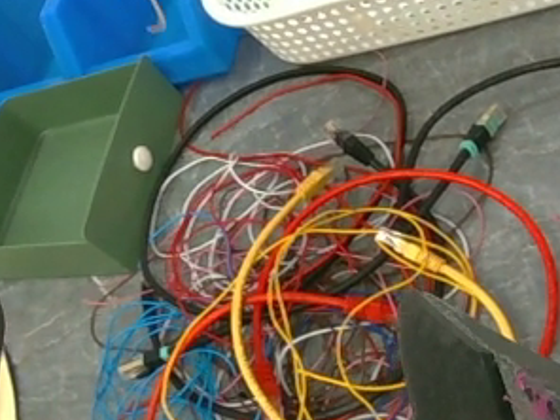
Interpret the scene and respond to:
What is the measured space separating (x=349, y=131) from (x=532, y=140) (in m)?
0.119

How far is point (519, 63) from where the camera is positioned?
0.527 m

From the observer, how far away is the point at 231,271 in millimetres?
515

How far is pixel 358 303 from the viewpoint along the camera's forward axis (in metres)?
0.455

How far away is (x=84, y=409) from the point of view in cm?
55.2

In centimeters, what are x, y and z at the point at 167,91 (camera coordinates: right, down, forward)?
(-10.2, -10.7, 66.1)

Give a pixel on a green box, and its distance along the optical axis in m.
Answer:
[61,178], 0.714 m

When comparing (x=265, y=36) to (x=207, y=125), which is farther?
(x=207, y=125)

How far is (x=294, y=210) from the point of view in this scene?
1.703 feet

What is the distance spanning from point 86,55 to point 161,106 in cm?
10.6

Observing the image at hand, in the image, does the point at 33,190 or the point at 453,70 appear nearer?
the point at 453,70

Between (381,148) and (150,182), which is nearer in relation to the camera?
(381,148)

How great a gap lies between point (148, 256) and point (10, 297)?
160 millimetres

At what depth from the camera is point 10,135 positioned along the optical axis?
73.7cm

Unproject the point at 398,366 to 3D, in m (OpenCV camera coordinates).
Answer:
(0.068, 0.091, 0.438)

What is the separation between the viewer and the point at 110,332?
22.83 inches

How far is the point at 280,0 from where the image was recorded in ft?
2.226

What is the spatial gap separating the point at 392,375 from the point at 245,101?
0.298 metres
